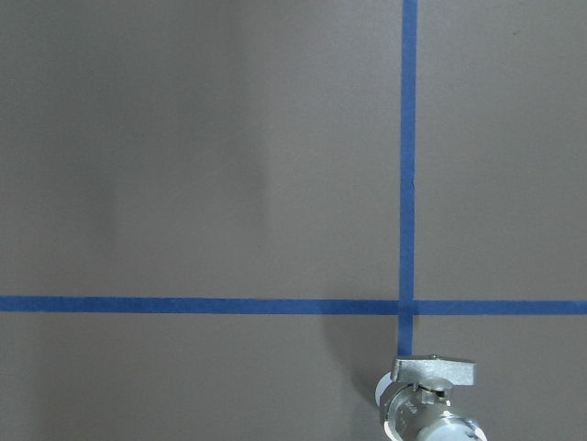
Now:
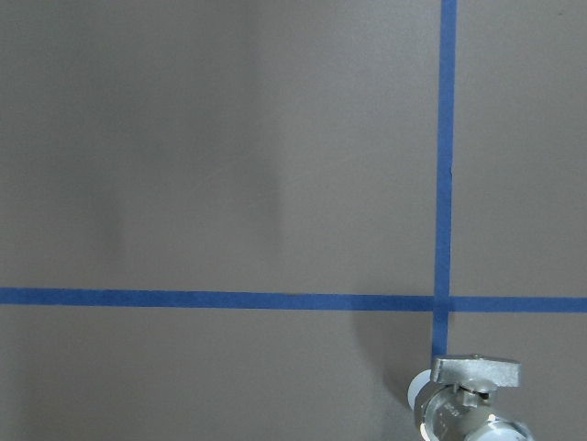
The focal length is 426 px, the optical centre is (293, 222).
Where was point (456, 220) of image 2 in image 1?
[419, 229]
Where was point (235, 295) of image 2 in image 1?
[210, 301]
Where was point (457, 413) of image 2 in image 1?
[415, 411]
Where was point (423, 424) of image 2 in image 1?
[386, 422]
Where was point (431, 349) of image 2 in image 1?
[397, 351]
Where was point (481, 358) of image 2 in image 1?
[437, 359]
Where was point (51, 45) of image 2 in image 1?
[34, 66]
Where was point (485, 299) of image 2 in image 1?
[447, 302]
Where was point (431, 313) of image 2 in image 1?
[396, 317]
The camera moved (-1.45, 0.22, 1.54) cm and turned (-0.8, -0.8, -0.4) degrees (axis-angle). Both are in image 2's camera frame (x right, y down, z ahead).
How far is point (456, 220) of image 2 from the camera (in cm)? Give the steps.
Same point in image 1: (419, 229)
Lens distortion: small
Corrected for the turn = (419, 229) rotated by (0.8, 0.8, 0.4) degrees = (425, 224)
Shift in x = 425 - 456 = -31 px
Pixels from centre = 425 - 293 = 132 px
Depth = (focal length · move right - pixels from centre · move ahead) / shift = (426 · (-1.45) - 132 · 1.54) / (-31) = (-617.7 - 203.28) / (-31) = -820.98 / (-31) = 26.5 cm
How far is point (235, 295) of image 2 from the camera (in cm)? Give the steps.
Same point in image 1: (210, 301)
Lens distortion: small
Corrected for the turn = (210, 301) rotated by (0.8, 0.8, 0.4) degrees = (216, 294)
Shift in x = 216 - 235 = -19 px
Pixels from centre = 216 - 293 = -77 px
Depth = (focal length · move right - pixels from centre · move ahead) / shift = (426 · (-1.45) - (-77) · 1.54) / (-19) = (-617.7 - (-118.58)) / (-19) = -499.12 / (-19) = 26.3 cm
